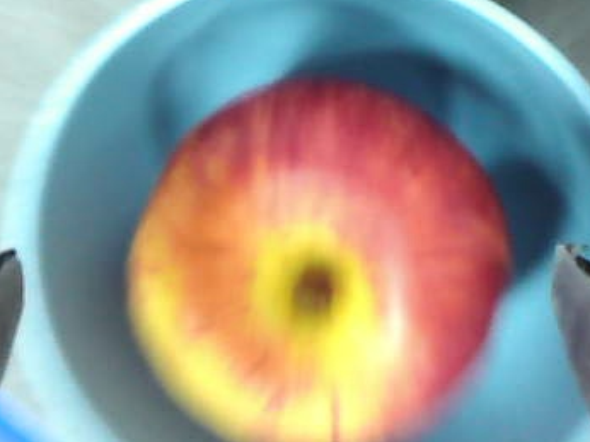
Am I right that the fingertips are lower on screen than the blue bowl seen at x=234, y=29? yes
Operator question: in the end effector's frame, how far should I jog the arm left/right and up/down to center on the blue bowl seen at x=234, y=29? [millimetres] 14 left, then 30 up
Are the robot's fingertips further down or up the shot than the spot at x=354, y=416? up
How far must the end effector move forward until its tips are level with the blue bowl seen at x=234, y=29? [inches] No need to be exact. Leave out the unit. 2
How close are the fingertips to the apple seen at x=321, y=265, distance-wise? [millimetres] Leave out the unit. 11
